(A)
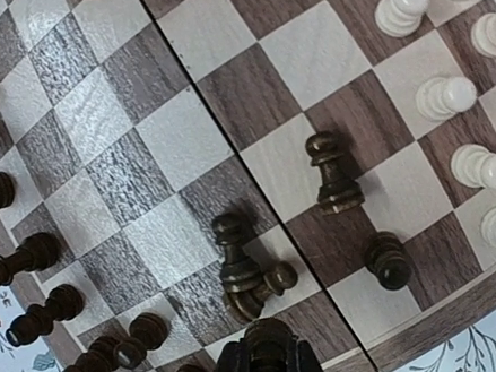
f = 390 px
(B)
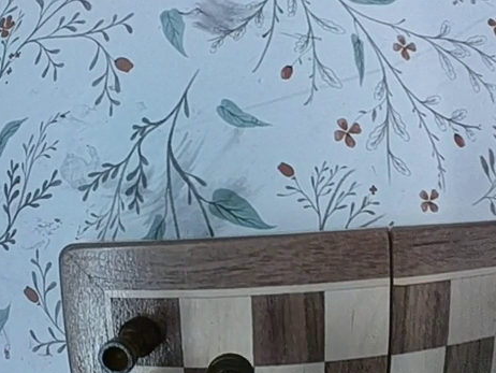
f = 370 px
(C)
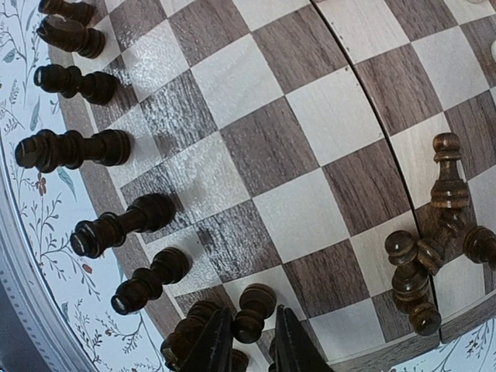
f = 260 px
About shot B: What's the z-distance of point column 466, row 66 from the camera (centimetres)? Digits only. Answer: 18
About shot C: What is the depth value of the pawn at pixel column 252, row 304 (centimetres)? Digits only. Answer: 10
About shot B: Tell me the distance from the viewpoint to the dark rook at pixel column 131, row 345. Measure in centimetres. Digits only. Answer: 12
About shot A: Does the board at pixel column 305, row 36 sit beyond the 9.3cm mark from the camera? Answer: yep
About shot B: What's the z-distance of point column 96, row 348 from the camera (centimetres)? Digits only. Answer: 14
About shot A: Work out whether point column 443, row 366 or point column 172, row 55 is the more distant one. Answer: point column 443, row 366
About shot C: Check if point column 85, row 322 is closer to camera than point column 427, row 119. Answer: nope
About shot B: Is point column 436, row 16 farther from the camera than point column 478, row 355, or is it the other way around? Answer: point column 436, row 16
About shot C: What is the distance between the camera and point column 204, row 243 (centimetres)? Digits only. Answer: 11
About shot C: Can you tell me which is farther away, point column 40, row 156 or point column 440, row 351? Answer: point column 440, row 351
